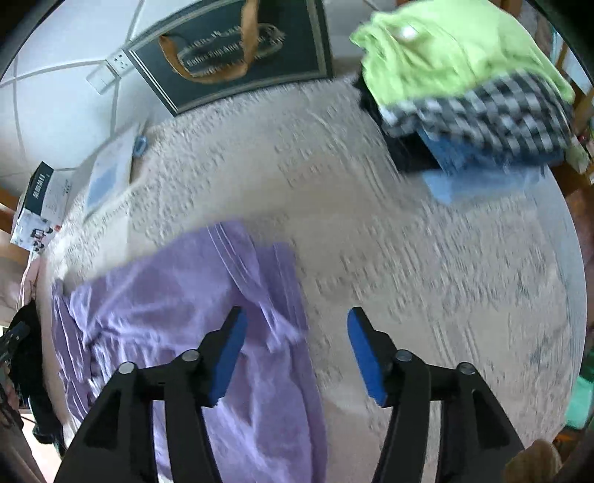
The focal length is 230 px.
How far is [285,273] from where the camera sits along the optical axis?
202 millimetres

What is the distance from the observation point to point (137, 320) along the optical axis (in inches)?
8.44

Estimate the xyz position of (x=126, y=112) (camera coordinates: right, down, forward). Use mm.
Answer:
(-458, -381, 408)

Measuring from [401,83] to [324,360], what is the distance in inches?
9.16

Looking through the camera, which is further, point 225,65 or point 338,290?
point 225,65

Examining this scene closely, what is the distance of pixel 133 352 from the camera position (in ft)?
0.677

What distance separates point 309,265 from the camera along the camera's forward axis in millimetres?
200

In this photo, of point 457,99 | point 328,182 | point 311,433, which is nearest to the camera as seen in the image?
point 457,99

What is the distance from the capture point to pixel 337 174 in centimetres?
22.1

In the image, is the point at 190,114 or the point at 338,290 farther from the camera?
the point at 190,114

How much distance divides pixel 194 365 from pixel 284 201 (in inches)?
7.13

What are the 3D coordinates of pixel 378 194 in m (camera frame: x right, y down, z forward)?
(0.081, -0.056, 0.206)

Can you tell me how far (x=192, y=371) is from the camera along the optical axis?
0.065 metres

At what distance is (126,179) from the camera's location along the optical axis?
0.288 m

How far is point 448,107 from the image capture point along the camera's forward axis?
4.69 inches

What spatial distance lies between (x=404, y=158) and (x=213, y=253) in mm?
205

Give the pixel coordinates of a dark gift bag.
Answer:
[238, 52]

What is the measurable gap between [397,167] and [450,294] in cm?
13.3
